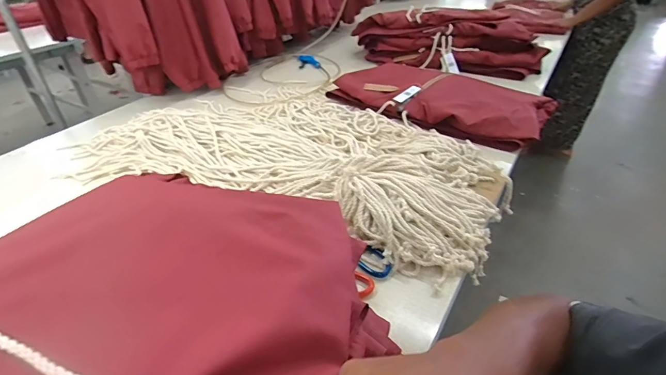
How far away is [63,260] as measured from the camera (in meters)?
0.332

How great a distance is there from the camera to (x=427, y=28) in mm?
1431

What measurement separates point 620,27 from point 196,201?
2.332 meters

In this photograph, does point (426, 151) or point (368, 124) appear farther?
point (368, 124)

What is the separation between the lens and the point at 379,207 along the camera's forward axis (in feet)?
2.153

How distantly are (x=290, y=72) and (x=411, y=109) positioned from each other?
0.593 meters

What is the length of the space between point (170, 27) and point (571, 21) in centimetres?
198.2

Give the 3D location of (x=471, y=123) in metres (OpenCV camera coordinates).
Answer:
(0.348, -0.161, 0.948)

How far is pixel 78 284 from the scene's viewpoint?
31.1 cm

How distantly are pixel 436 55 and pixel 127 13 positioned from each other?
3.391 ft

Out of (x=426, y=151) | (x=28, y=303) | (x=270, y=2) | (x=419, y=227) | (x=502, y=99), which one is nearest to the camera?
(x=28, y=303)

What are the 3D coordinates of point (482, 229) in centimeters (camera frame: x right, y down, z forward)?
(26.8, 7.4, 67.4)

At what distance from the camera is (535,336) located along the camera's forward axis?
0.308 m

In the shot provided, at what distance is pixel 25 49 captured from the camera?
3.840 feet

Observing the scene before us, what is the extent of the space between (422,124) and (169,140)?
0.666 meters

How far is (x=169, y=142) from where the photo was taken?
95.4 centimetres

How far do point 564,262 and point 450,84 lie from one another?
1.445 meters

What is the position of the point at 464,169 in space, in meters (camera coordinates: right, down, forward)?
(0.283, -0.040, 0.814)

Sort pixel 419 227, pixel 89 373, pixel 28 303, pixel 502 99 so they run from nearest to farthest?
pixel 89 373, pixel 28 303, pixel 419 227, pixel 502 99

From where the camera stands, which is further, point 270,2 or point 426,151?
point 270,2

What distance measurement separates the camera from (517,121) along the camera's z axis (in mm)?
960

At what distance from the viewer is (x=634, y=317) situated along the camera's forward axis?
31.8 centimetres

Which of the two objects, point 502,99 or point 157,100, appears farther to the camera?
point 157,100
